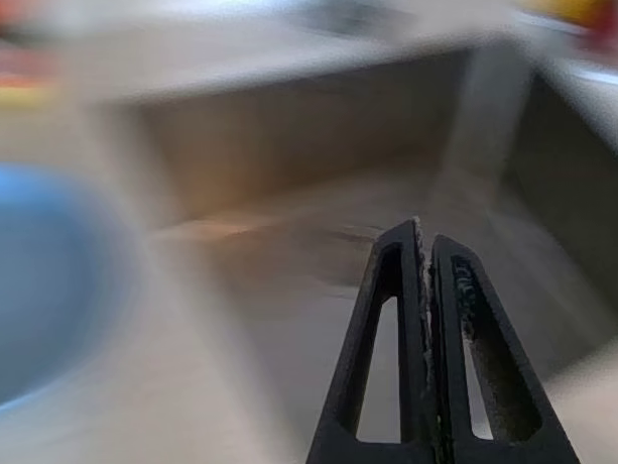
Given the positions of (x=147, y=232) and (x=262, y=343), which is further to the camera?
(x=262, y=343)

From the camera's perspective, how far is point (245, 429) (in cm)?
42.4

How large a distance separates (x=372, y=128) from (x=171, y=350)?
443mm

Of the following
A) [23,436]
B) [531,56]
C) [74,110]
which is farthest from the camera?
[531,56]

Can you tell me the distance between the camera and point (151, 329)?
46.3 cm

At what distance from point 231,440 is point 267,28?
0.46 m

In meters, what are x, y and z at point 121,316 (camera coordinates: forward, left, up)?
(0.465, 0.129, -0.059)

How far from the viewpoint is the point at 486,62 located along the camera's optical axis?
32.35 inches

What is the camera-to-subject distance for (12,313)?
45.2cm

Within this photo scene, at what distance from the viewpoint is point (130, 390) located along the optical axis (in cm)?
43.0

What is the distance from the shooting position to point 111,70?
64.4 cm

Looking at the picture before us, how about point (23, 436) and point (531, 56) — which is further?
point (531, 56)

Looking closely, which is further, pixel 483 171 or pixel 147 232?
pixel 483 171

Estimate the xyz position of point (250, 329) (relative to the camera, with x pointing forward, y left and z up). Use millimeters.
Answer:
(725, 62, -107)

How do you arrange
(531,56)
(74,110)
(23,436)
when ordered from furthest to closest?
(531,56)
(74,110)
(23,436)

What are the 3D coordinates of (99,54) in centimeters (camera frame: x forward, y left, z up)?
(65.4, 19.7, 16.7)

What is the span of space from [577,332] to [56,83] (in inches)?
24.84

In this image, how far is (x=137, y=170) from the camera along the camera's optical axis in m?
0.56

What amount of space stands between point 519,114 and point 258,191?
0.37 metres

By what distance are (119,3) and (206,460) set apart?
45.8 cm

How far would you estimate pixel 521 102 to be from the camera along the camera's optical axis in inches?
33.97

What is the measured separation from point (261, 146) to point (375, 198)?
0.21 m

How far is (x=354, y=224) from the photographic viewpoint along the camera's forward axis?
848mm
